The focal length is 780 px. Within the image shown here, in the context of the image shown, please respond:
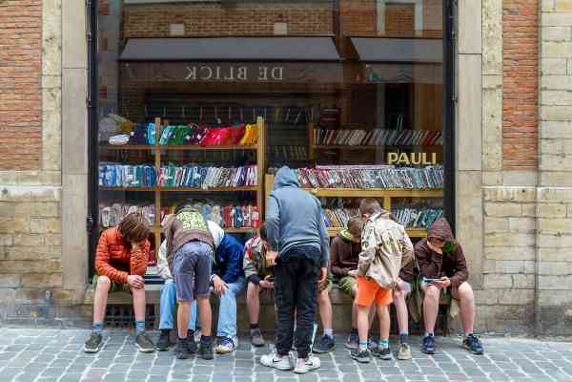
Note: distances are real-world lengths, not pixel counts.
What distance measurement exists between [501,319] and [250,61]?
13.4 feet

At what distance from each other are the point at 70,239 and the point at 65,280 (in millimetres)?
432

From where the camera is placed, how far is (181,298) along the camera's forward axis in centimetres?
690

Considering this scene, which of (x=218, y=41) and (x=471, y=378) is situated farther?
(x=218, y=41)

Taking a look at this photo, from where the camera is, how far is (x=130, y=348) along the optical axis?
7.36m

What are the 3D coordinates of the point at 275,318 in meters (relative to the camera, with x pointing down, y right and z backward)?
(1.29, -0.10, -7.89)

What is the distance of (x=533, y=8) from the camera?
7969 mm

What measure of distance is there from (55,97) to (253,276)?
2.80m

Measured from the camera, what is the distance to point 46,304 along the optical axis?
812 cm

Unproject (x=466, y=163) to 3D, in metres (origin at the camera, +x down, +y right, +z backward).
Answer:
(-0.28, 1.86, -8.02)

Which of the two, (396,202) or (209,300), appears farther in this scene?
(396,202)

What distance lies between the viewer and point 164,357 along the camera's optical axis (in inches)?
278

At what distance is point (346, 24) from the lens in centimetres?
916

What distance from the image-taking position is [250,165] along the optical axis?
8.98 metres

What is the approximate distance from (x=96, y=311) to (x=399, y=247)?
9.58ft

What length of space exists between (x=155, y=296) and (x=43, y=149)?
194 centimetres

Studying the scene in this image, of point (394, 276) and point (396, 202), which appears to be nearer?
point (394, 276)

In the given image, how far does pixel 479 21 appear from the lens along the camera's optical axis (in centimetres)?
800

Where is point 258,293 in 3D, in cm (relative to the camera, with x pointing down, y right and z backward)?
(101, -27, -765)

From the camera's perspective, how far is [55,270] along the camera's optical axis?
8125 millimetres

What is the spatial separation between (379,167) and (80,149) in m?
3.32
